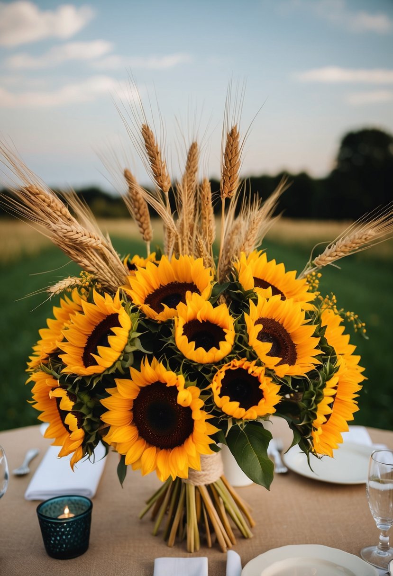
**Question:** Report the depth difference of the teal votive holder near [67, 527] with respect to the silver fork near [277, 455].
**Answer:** roughly -263 mm

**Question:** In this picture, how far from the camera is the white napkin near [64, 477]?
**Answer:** roughly 1203 mm

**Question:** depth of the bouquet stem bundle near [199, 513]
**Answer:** roughly 1072 mm

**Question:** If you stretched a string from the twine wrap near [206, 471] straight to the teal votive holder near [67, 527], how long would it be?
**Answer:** roughly 187 mm

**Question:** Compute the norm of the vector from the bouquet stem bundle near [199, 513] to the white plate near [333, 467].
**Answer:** roughly 254 mm

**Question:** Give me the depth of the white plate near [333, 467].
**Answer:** roughly 1228 mm

